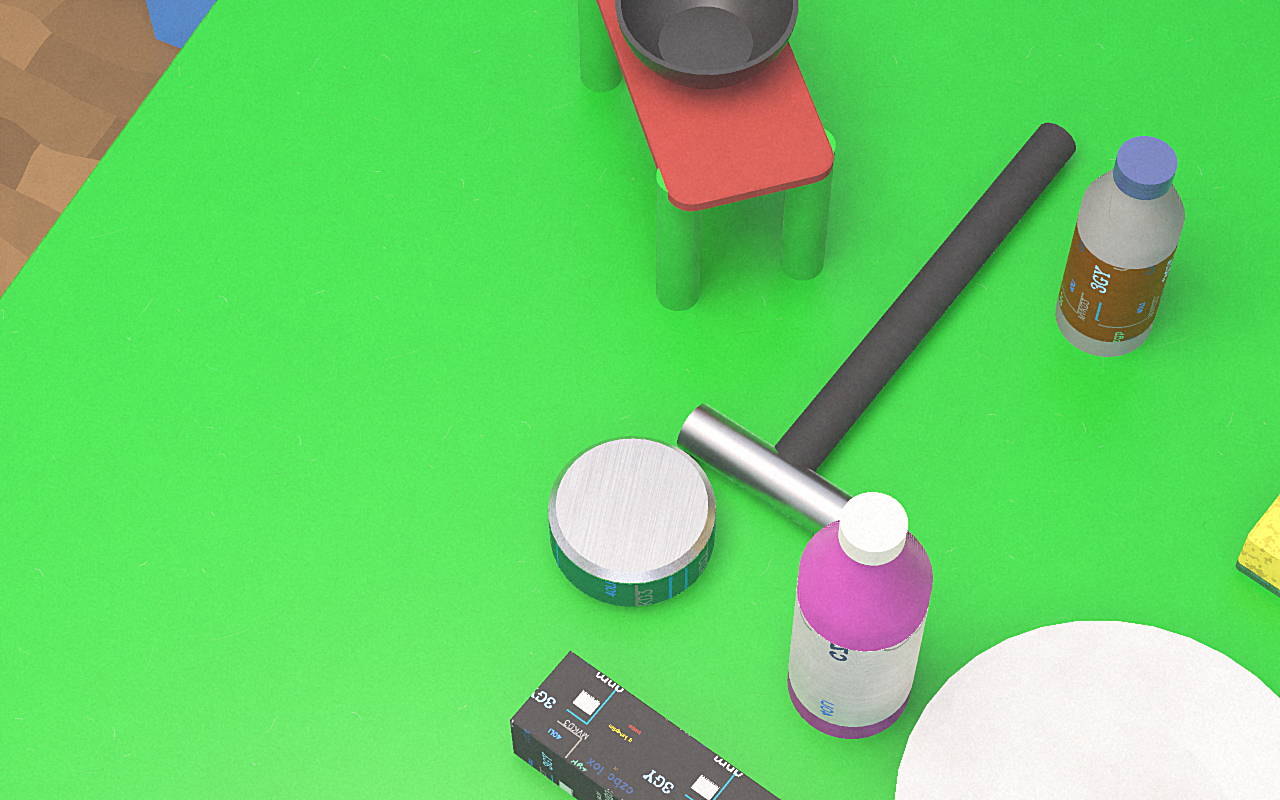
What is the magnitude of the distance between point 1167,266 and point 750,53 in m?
0.243

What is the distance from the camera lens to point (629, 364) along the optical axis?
1366mm

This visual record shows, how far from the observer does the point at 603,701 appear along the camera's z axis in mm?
1219

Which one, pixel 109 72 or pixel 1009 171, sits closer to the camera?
pixel 1009 171

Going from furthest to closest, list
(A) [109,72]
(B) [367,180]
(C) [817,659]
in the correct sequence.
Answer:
(A) [109,72] > (B) [367,180] > (C) [817,659]

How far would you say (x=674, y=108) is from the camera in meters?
1.318

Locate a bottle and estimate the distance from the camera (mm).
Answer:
[859,619], 1148 mm

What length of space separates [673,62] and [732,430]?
19.5cm

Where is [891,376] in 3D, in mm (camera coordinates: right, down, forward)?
(133, -12, 1345)

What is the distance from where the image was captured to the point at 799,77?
1328mm

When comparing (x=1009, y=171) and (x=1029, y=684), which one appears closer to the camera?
(x=1029, y=684)

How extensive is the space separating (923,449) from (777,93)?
0.663 ft

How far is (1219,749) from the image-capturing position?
1240 mm

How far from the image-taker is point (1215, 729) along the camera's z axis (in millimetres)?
1244

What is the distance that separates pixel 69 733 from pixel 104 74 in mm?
1430

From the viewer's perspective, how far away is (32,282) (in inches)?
54.91

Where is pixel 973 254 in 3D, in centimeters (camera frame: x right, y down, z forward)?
(18.0, -7.9, 137.3)

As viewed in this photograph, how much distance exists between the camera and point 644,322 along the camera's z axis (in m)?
1.379
